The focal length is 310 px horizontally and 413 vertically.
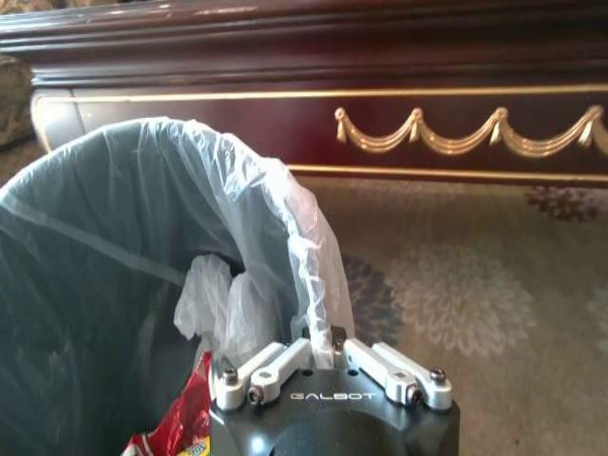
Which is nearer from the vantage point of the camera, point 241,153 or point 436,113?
point 241,153

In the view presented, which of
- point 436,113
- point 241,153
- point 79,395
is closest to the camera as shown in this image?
point 241,153

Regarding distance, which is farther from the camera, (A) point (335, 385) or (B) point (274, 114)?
(B) point (274, 114)

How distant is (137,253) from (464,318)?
66.6 cm

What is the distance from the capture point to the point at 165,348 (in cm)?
29.0

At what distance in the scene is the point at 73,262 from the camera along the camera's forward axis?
0.243 metres

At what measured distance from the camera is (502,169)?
0.454 m

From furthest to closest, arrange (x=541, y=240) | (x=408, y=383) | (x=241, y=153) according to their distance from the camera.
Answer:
(x=541, y=240) → (x=241, y=153) → (x=408, y=383)

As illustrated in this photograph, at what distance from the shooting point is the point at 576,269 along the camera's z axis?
0.763 metres

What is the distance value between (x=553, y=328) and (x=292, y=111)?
2.108 feet

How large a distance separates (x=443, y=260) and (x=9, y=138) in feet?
4.041

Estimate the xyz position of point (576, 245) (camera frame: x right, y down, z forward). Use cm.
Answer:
(72.9, 2.6, 82.8)

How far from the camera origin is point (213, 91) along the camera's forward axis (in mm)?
508

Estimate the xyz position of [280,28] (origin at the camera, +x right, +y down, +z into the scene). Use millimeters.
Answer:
(-37, -214, 428)

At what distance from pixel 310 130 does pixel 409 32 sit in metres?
0.176

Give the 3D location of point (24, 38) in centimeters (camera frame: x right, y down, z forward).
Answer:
(-47.0, -24.2, 51.2)

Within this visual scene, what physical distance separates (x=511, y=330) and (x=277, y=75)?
0.615m

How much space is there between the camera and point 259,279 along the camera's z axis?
242mm

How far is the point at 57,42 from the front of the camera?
505mm

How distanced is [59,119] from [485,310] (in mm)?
935

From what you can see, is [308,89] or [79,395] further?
[308,89]

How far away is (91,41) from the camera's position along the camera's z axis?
0.491 metres

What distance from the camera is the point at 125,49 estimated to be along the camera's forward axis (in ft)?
1.614
